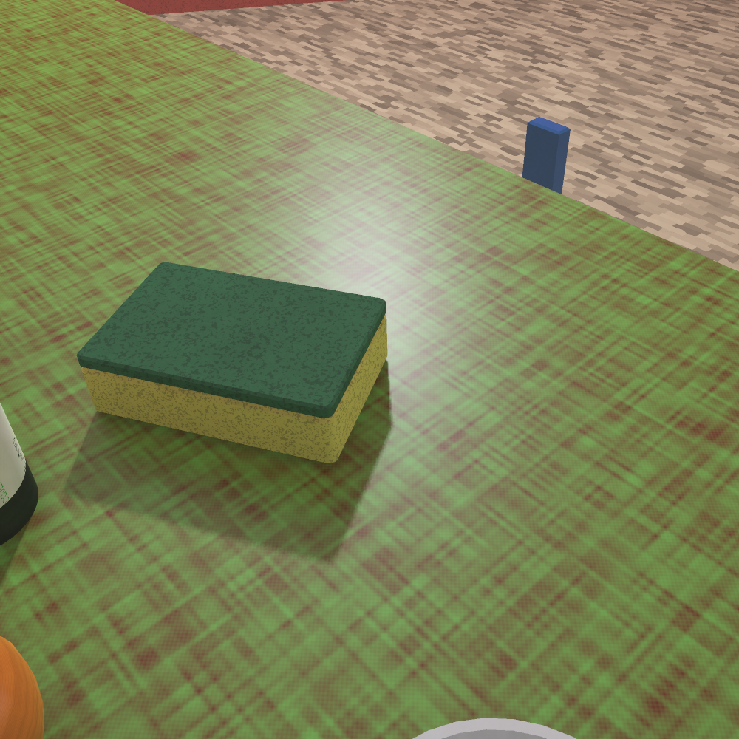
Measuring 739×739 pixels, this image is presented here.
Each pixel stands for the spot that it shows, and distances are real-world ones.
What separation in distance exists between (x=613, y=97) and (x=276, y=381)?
6.829ft

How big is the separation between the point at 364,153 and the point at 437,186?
2.35 inches

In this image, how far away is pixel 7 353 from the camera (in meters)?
0.359

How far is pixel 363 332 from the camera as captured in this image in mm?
313

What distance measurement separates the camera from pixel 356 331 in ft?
1.029

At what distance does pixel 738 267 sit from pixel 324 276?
1.354m

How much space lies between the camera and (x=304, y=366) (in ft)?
0.982

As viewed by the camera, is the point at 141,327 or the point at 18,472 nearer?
the point at 18,472

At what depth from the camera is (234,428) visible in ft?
1.002

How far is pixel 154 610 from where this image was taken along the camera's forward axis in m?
0.259

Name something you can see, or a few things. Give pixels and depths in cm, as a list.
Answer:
- sponge [239,359]: 30.3 cm

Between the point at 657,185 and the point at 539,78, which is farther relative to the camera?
the point at 539,78

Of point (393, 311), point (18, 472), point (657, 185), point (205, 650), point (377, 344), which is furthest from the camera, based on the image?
point (657, 185)

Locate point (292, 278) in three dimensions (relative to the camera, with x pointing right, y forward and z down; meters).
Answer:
(-0.037, 0.395, -0.044)

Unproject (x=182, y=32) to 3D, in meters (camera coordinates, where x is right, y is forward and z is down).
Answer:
(-0.152, 0.664, -0.273)

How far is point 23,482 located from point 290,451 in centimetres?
9.3

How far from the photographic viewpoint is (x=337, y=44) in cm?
249.2

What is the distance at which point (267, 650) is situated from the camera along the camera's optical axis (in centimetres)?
24.7
